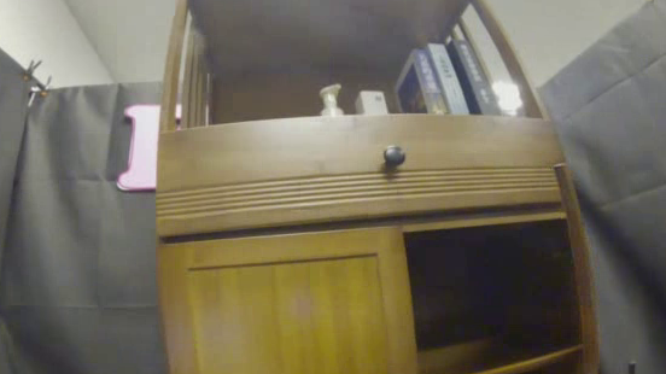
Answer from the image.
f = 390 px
Would you say the cabinet @ column 371, row 165 sits under 200 mm away from the camera? Reply YES or NO. Answer: NO
Would you say point column 315, row 111 sits under 600 mm away from the camera? Reply YES or NO. Answer: NO
Would you say the shelf @ column 491, row 361 sits under 260 mm away from the camera? Reply YES or NO. Answer: NO
Would you say point column 454, row 38 sits under 2000 mm away from the camera? Reply YES or NO. Answer: YES
Would you say point column 504, row 98 sits under 400 mm away from the camera? Reply YES or NO. Answer: NO
